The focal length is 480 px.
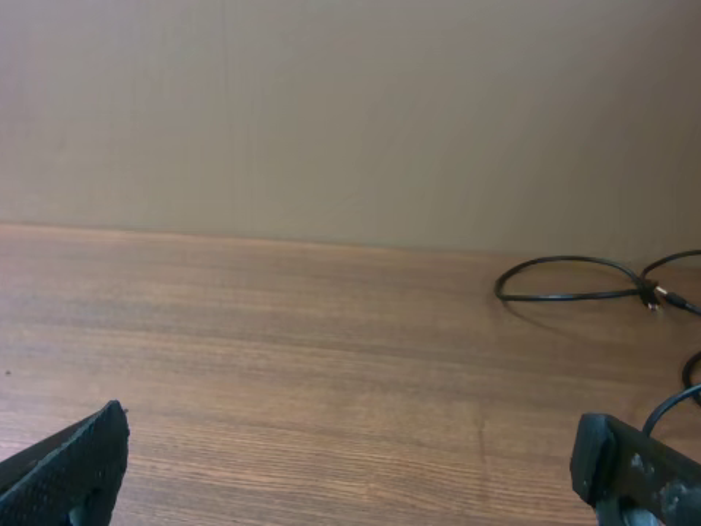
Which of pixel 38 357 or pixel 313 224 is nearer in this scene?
pixel 38 357

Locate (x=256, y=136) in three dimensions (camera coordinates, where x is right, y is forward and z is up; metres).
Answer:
(-0.117, 0.593, 0.158)

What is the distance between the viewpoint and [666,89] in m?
0.512

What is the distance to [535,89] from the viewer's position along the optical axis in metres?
0.531

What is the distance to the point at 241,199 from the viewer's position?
2.071ft

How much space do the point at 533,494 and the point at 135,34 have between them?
2.023ft

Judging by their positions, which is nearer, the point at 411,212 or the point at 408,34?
the point at 408,34

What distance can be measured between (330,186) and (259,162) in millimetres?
96

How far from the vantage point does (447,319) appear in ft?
1.559

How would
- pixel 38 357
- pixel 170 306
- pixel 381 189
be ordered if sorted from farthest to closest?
pixel 381 189 → pixel 170 306 → pixel 38 357

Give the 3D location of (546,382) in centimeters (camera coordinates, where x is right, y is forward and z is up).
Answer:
(16.4, 39.2, -9.9)

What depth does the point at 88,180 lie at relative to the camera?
2.120 ft

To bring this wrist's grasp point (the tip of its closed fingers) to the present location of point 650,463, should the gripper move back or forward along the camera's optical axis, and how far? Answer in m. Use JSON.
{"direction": "back", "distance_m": 0.021}

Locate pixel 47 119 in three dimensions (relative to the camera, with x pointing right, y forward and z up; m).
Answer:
(-0.394, 0.616, 0.187)

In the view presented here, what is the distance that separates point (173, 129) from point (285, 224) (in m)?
0.185

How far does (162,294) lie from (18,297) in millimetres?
150

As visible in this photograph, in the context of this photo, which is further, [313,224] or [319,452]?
[313,224]

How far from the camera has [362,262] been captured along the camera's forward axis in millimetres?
586

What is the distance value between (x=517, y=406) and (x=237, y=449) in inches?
8.33

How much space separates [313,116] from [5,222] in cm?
48.2

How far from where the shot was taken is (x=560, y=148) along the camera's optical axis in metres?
0.553

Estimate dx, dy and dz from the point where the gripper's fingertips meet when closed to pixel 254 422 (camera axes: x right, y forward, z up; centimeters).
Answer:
(-7.1, 25.1, -8.2)

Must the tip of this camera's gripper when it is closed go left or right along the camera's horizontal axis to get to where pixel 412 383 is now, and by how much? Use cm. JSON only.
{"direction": "right", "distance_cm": 5.0}

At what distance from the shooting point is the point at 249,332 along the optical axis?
1.473ft

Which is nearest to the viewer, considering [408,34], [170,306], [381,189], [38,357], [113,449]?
[113,449]

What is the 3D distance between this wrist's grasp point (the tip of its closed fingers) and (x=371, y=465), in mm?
240

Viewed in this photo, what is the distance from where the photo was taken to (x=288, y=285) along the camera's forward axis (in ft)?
1.748
